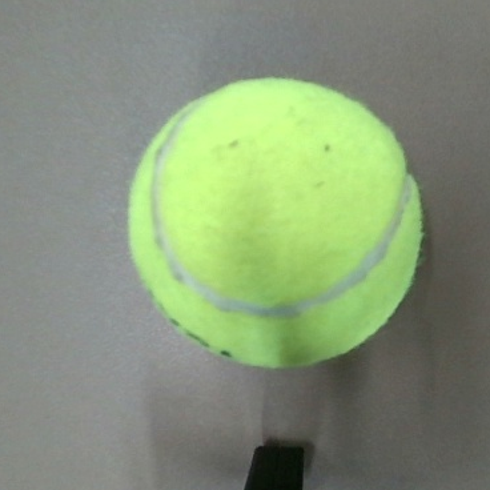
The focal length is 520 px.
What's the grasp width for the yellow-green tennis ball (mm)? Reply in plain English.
Probably around 54 millimetres.
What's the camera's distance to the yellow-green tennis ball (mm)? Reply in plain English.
About 86 millimetres from the camera.
